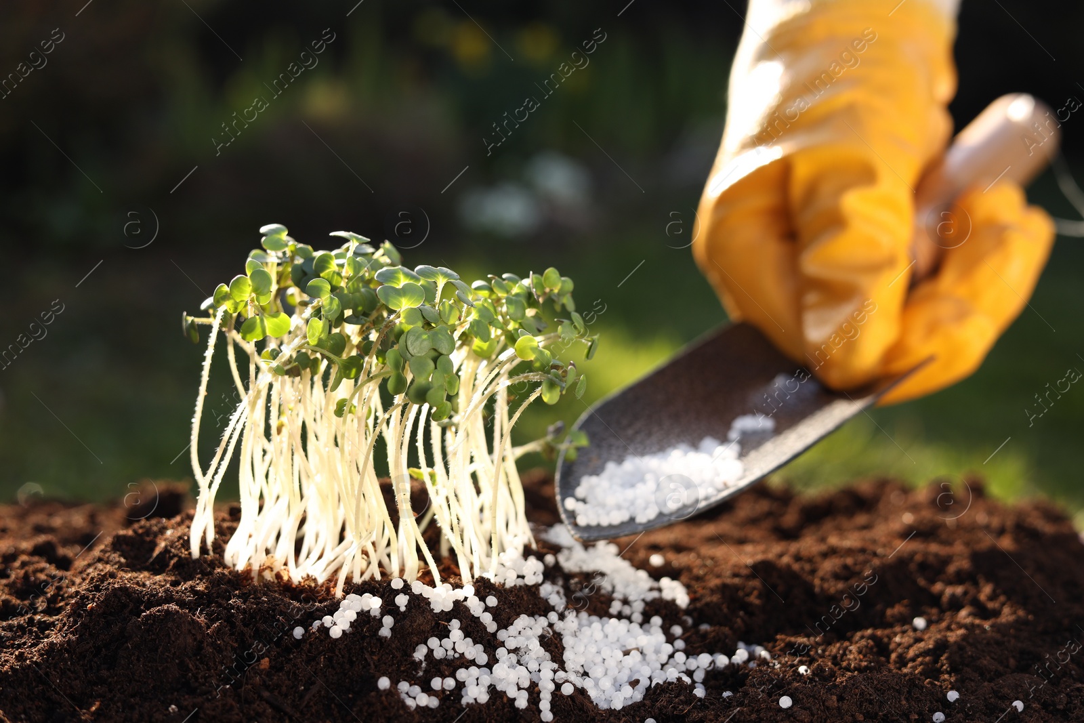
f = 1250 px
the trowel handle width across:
3.2 cm
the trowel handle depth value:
48.5 cm
